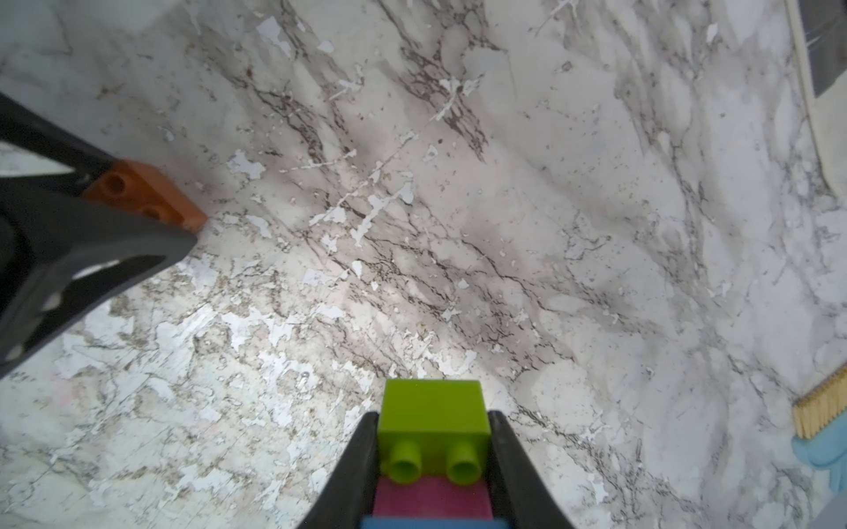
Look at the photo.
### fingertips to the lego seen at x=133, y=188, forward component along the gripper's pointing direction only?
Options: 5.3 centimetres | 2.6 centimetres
5.3 centimetres

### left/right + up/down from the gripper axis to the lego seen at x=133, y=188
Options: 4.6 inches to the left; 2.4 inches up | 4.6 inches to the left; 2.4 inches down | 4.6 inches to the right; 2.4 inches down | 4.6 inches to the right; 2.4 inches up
4.6 inches to the left; 2.4 inches up

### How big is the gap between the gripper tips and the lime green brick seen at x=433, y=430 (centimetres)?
1.8 centimetres.

